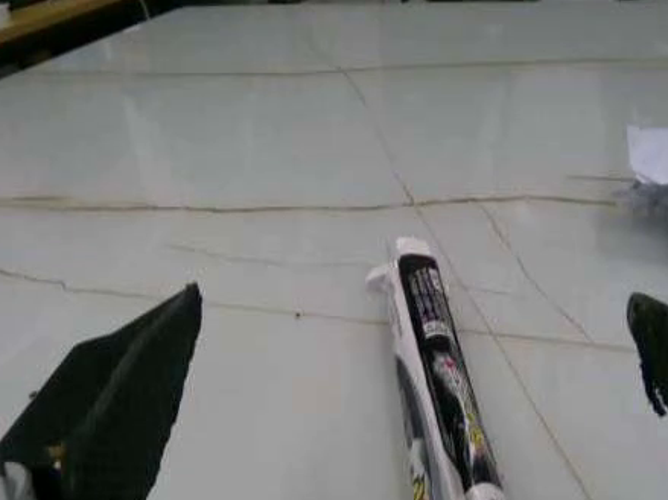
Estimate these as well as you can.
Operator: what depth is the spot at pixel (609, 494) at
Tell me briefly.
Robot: The spot at pixel (609, 494) sits about 18 cm away.
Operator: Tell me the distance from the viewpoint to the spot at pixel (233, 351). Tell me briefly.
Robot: It's 28 cm away.
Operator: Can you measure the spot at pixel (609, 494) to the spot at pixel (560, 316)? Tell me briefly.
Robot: Around 9 cm.
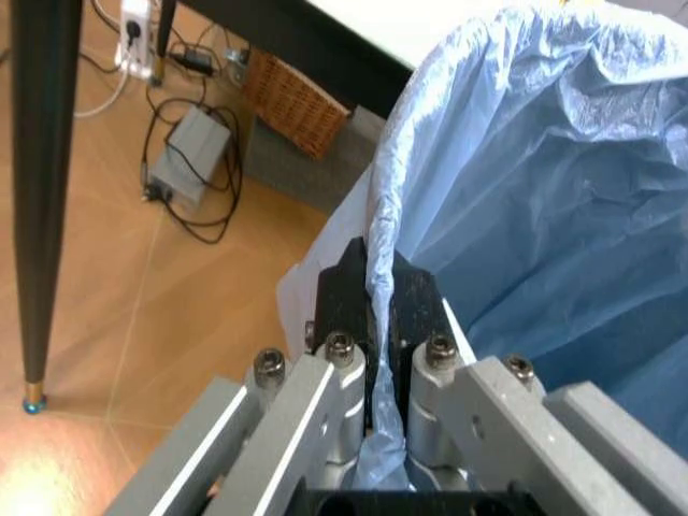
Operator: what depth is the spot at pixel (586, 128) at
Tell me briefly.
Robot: The spot at pixel (586, 128) sits about 16 cm away.
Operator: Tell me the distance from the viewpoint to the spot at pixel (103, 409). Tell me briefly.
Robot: It's 71 cm away.
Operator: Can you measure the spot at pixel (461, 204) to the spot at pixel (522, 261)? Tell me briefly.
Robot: Around 6 cm.
